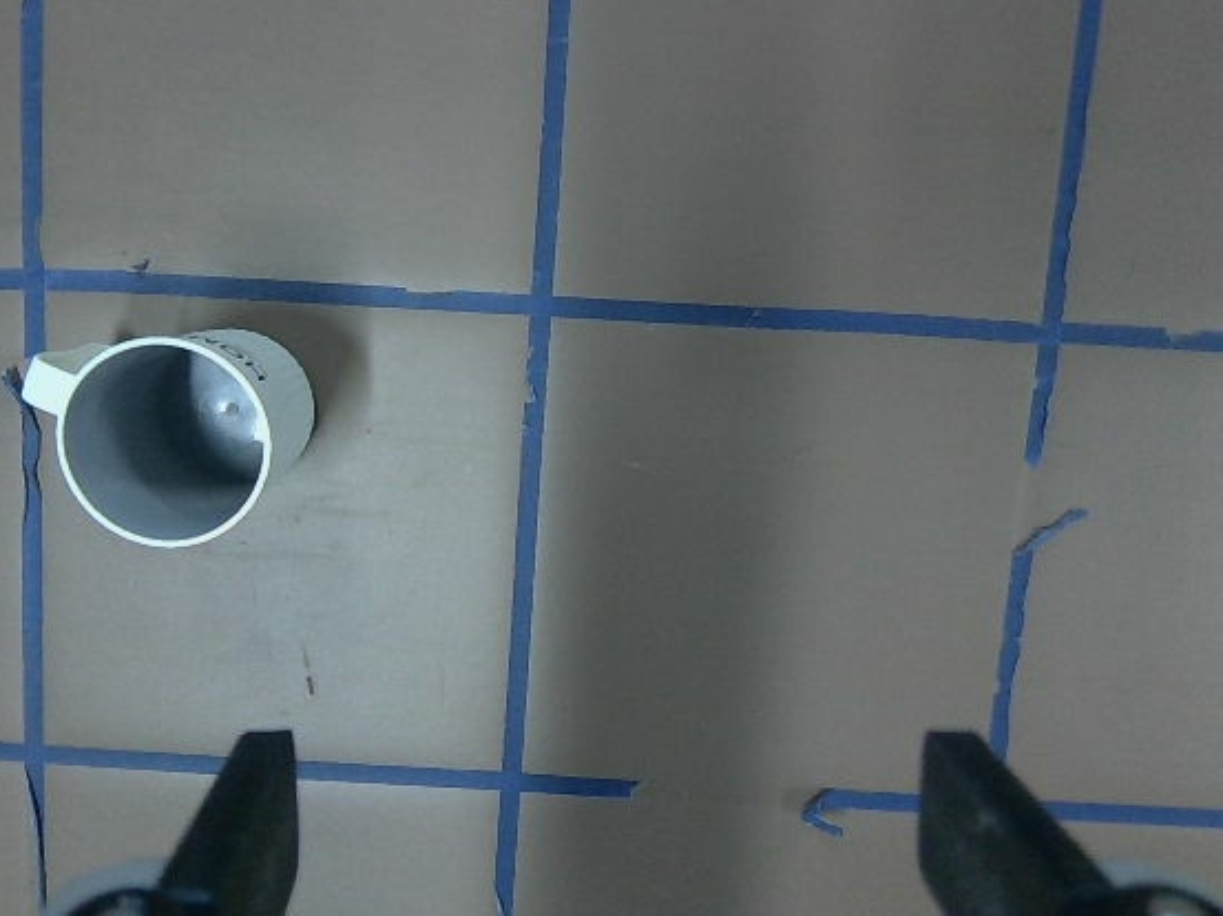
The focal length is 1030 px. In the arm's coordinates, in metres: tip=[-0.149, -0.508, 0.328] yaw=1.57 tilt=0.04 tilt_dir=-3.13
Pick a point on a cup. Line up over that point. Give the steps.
Cup: pixel (178, 428)
Where the gripper would land: (553, 457)
Offset right in the picture ≈ -0.180 m
Offset up in the picture ≈ 0.018 m
Picture right, in the arm's axes = (cos(yaw), sin(yaw)) = (cos(1.57), sin(1.57)) = (0.001, 1.000)
Picture up, in the arm's axes = (-sin(yaw), cos(yaw)) = (-1.000, 0.001)
Move = offset right × picture right + offset up × picture up = -0.180 × (0.001, 1.000) + 0.018 × (-1.000, 0.001) = (-0.018, -0.180) m
Goal = tip + move = (-0.149, -0.508) + (-0.018, -0.180) = (-0.167, -0.688) m
Distance to move = √((-0.018)² + (-0.180)²) = 0.181 m
Already lined up (within 0.02 m)? 0.181 ≥ 0.02, so no
